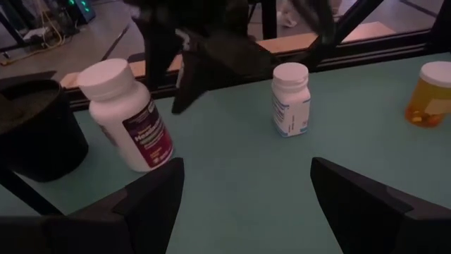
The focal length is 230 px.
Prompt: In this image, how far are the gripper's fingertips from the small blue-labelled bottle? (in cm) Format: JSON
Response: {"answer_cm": 16.3}

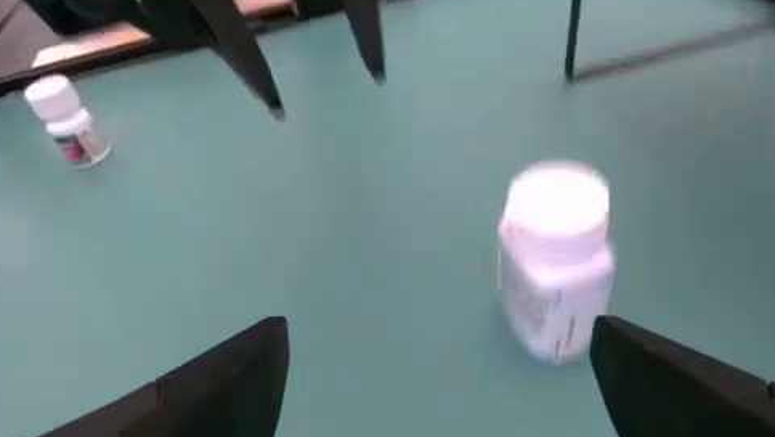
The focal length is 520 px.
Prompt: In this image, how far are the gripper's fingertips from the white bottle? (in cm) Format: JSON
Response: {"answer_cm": 10.5}

